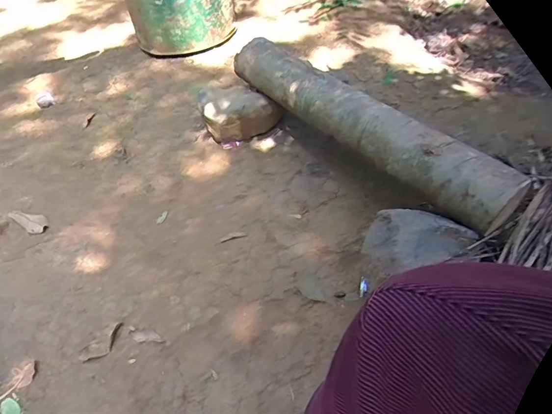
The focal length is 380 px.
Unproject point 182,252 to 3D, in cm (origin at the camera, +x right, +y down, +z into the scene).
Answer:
(-27.7, 13.6, 112.8)

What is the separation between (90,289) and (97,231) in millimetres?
227

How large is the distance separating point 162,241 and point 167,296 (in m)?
0.20

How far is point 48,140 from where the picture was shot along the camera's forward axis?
5.676 feet

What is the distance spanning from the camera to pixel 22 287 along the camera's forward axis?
111.6 centimetres

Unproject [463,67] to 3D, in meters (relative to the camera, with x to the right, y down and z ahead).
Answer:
(0.820, -0.609, 1.670)

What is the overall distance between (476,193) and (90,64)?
7.216 feet

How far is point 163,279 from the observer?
106.7 cm

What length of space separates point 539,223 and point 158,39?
6.440ft

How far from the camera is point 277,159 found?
1.38m

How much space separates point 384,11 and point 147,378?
211.2cm

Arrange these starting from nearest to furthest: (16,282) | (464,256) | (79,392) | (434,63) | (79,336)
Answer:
(464,256) < (79,392) < (79,336) < (16,282) < (434,63)

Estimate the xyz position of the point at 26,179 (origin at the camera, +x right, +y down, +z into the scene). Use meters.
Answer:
(-0.967, -0.106, 1.482)

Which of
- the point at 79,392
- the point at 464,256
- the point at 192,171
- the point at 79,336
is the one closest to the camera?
the point at 464,256

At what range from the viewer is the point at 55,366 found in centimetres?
93.6

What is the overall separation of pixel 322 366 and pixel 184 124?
3.688ft

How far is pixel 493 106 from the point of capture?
1.43 meters

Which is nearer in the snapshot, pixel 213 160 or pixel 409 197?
pixel 409 197

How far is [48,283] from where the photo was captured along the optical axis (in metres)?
1.12

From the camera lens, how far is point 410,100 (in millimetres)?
1493

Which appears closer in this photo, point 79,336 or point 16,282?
point 79,336

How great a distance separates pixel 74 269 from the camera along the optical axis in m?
1.14

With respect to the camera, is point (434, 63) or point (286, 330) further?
point (434, 63)
